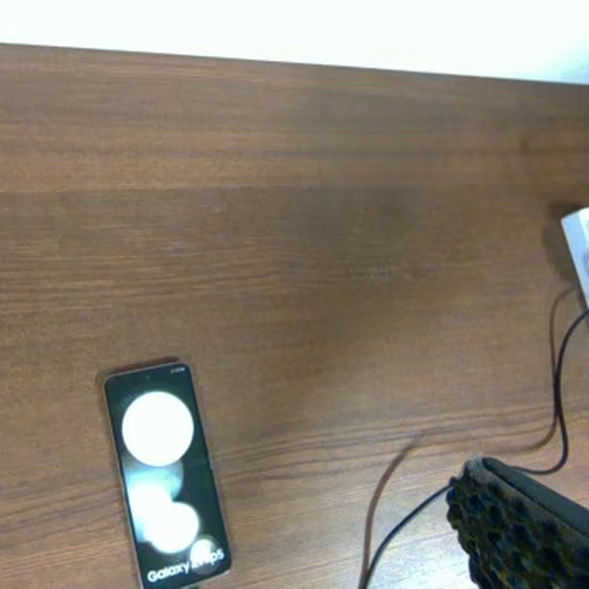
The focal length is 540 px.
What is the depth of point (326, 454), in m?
0.47
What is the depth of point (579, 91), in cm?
71.8
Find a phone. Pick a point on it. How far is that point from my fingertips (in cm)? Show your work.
Where the fingertips would meet: pixel (212, 482), depth ≈ 9.5 cm
Phone: pixel (177, 531), depth ≈ 40.9 cm
Ahead = object depth - fingertip depth = 40.9 - 9.5 = 31.4 cm
Right of the fingertips ≈ -2.9 cm
Down from the fingertips ≈ 14.9 cm
Distance = √(ahead² + right² + down²) = √(31.4² + (-2.9)² + 14.9²) = 34.9 cm
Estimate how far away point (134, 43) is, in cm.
51.3
